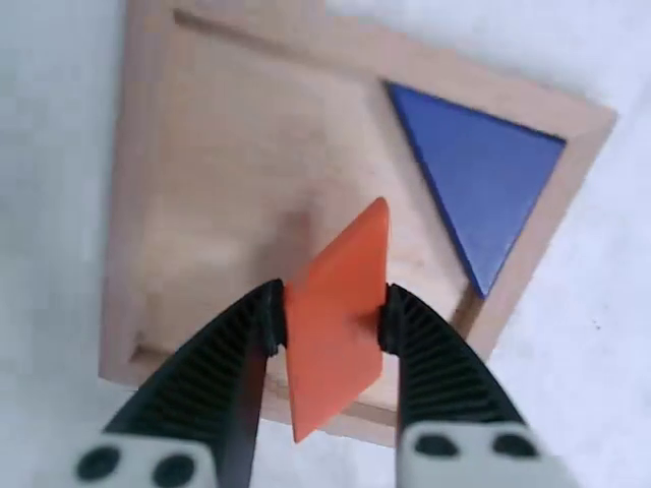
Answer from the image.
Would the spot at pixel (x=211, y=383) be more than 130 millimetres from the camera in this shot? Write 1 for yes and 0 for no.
0
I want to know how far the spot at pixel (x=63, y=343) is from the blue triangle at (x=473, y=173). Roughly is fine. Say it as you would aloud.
one hundred forty-four millimetres
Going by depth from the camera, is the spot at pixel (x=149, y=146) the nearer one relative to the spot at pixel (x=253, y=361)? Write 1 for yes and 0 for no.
0
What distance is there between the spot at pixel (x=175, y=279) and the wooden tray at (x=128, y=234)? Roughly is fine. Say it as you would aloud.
nineteen millimetres
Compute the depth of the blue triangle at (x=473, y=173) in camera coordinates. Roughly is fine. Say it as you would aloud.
one hundred twenty-five millimetres
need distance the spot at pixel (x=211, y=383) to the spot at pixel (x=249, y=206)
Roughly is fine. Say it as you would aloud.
fifty-seven millimetres
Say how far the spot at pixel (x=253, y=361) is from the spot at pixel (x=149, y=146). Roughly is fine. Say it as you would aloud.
sixty-eight millimetres
